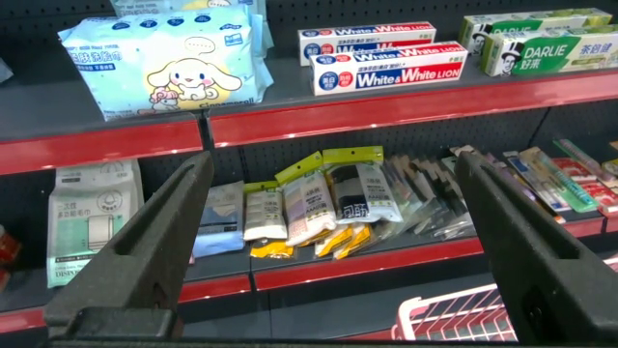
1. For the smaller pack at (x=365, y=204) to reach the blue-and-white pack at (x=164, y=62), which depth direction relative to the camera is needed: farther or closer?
closer
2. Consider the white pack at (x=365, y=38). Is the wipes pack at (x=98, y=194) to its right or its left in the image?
left
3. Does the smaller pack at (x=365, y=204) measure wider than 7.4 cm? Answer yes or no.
yes
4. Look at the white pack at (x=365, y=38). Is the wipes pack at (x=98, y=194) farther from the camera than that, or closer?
farther
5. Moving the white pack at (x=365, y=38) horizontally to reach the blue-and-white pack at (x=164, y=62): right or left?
left
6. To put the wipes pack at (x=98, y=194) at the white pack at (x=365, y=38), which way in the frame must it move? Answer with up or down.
up
